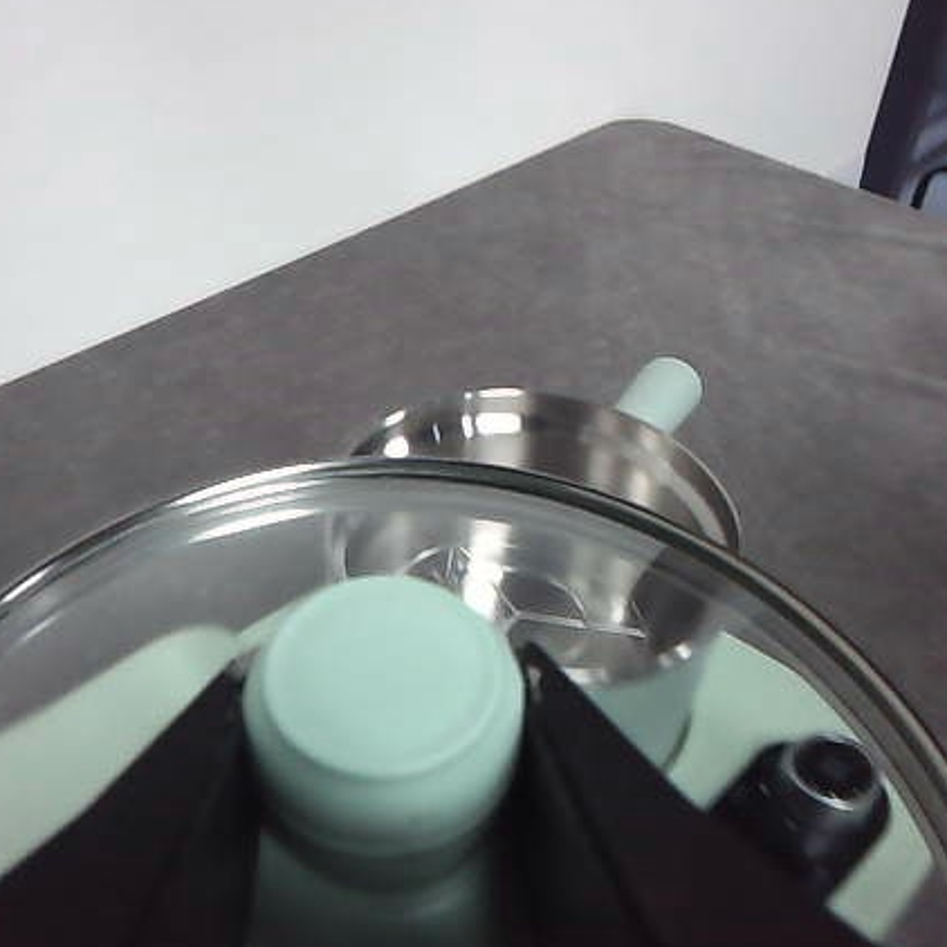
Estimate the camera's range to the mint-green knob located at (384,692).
The mint-green knob located at (384,692) sits about 0.107 meters away.
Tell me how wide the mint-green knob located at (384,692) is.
Approximately 0.027 meters.
